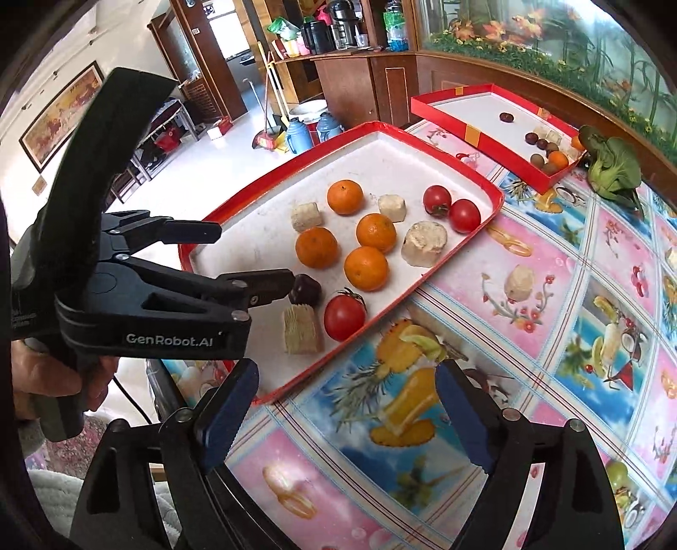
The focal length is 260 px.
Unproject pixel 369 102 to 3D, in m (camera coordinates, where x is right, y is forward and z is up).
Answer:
(0.136, 1.187, 1.065)

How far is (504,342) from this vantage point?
0.591ft

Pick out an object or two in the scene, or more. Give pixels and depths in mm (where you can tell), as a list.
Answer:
- green grape [616, 474]
- loose sugarcane chunk [519, 282]: 179 mm
- dark plum [306, 289]: 202 mm
- red-rimmed white tray [458, 241]

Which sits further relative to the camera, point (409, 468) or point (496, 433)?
point (409, 468)

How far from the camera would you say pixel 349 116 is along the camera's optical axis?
1361 mm

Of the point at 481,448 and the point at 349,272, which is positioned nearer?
the point at 481,448

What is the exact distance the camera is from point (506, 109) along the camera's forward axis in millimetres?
351

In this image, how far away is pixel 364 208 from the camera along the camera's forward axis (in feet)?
0.855

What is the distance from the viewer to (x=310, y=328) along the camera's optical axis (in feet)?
0.623

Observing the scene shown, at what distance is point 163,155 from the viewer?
269.4cm

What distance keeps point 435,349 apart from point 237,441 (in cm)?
17.7

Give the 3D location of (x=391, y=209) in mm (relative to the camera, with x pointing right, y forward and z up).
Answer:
(43, 235, 77)

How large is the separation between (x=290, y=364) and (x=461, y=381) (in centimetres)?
14.2

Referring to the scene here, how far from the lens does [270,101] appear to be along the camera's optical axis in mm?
1688

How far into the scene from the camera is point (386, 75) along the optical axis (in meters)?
1.004

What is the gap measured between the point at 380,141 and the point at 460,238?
0.619 ft

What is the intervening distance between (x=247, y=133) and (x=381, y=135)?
2694mm

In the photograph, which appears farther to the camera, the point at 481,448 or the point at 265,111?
the point at 265,111
